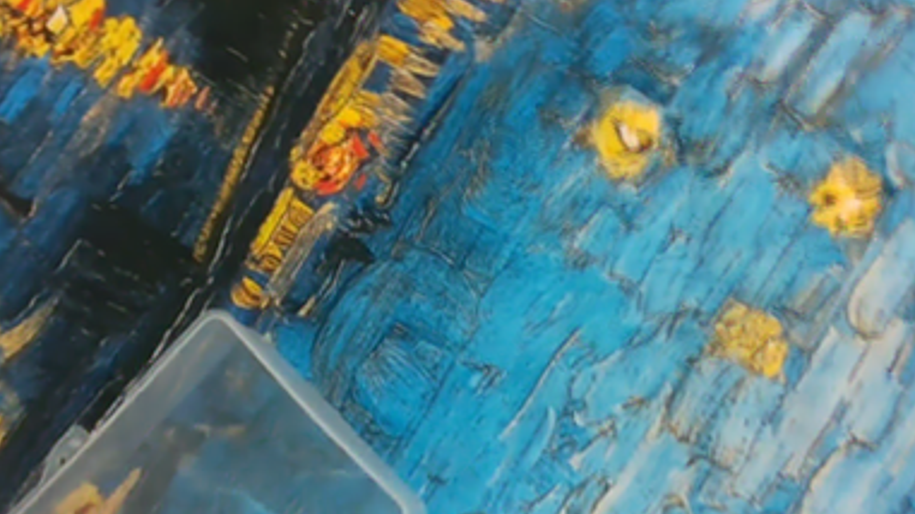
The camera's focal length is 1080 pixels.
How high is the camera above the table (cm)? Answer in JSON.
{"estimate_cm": 34.6}
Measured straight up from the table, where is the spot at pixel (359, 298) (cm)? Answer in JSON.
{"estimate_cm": 0.0}
